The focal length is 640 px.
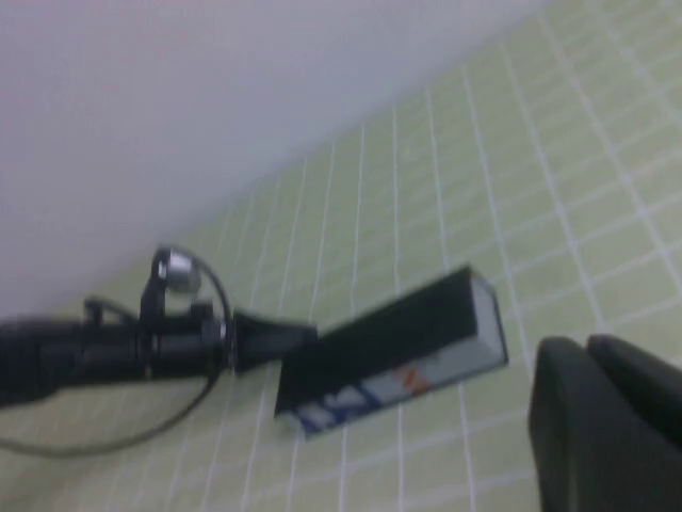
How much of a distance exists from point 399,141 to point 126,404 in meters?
0.423

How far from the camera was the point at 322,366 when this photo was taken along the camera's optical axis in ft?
1.541

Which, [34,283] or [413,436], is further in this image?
[34,283]

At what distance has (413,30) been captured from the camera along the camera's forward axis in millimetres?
724

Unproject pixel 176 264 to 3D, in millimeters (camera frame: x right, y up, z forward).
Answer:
(-138, 5, 550)

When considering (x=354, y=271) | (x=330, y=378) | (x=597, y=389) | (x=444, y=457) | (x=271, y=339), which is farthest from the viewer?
(x=354, y=271)

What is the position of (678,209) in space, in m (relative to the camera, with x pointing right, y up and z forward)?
(0.204, 0.036, 0.392)

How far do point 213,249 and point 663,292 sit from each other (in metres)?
0.600

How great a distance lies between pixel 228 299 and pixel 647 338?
472mm

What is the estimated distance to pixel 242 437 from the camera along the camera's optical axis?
1.781 feet

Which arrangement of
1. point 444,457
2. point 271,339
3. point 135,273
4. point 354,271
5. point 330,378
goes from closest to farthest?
point 444,457 → point 330,378 → point 271,339 → point 354,271 → point 135,273

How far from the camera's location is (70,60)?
773mm

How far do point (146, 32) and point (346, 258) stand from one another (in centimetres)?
36.9

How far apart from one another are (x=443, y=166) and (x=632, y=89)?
0.169 metres

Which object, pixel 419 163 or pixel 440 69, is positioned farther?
pixel 440 69

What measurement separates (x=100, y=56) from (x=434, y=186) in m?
0.443

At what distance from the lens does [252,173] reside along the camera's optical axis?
876 mm

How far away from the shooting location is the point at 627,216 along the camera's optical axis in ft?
1.366

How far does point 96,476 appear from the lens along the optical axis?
678mm

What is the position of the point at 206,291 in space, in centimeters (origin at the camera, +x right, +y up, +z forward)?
(-16.0, -2.6, 78.0)

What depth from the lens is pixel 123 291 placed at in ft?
3.166

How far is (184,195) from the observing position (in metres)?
0.912

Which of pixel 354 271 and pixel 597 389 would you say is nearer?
pixel 597 389
